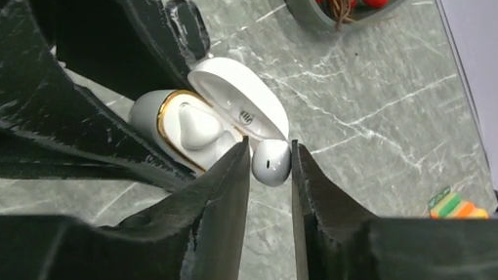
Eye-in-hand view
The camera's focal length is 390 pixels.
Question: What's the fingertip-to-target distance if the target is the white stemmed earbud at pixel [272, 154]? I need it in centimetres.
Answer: 0.7 cm

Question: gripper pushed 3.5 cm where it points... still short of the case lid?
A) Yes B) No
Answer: B

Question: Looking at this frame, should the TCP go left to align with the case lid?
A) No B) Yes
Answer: B

